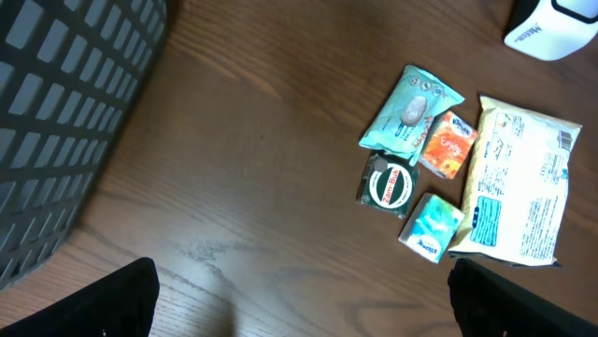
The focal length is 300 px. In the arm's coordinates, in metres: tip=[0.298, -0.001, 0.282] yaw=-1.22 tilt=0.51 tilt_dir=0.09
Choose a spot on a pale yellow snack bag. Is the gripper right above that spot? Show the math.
Pale yellow snack bag: at (518, 178)
Where the gripper would land: (267, 203)
Gap right in the picture ≈ 0.314 m
Gap up in the picture ≈ 0.036 m
Picture right, in the arm's axes = (cos(yaw), sin(yaw)) = (cos(-1.22), sin(-1.22)) = (0.344, -0.939)
Picture up, in the arm's axes = (-sin(yaw), cos(yaw)) = (0.939, 0.344)
Move = gap right × picture right + gap up × picture up = 0.314 × (0.344, -0.939) + 0.036 × (0.939, 0.344) = (0.142, -0.282) m
Goal = tip + move = (0.298, -0.001) + (0.142, -0.282) = (0.440, -0.283) m
Distance to move = √(0.142² + (-0.282)²) = 0.316 m
Lined up (within 0.02 m)? 0.316 ≥ 0.02, so no
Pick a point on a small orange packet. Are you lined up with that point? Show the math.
Small orange packet: at (453, 136)
Where the gripper would land: (267, 203)
Gap right in the picture ≈ 0.230 m
Gap up in the picture ≈ 0.088 m
Picture right, in the arm's axes = (cos(yaw), sin(yaw)) = (cos(-1.22), sin(-1.22)) = (0.344, -0.939)
Picture up, in the arm's axes = (-sin(yaw), cos(yaw)) = (0.939, 0.344)
Move = gap right × picture right + gap up × picture up = 0.230 × (0.344, -0.939) + 0.088 × (0.939, 0.344) = (0.162, -0.186) m
Goal = tip + move = (0.298, -0.001) + (0.162, -0.186) = (0.460, -0.187) m
Distance to move = √(0.162² + (-0.186)²) = 0.247 m
Lined up (within 0.02 m)? 0.247 ≥ 0.02, so no
